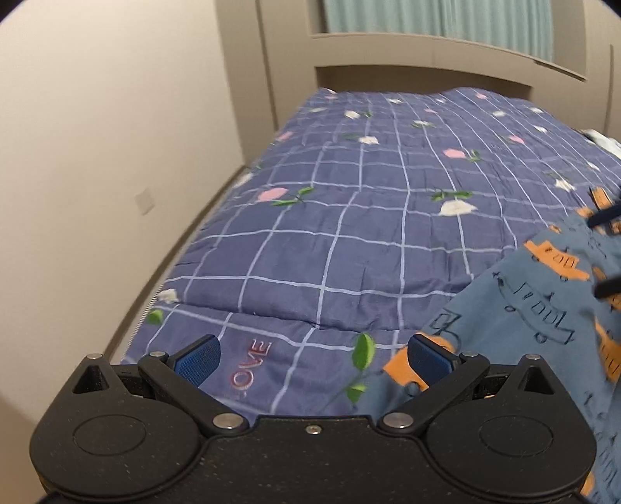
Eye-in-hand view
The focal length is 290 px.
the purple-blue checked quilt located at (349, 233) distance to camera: 29 cm.
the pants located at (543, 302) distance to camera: 20 cm.
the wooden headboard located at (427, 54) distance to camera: 121 cm.
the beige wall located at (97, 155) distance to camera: 75 cm.
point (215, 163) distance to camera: 152 cm.
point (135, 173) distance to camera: 95 cm.
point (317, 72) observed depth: 142 cm.
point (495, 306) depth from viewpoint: 21 cm.
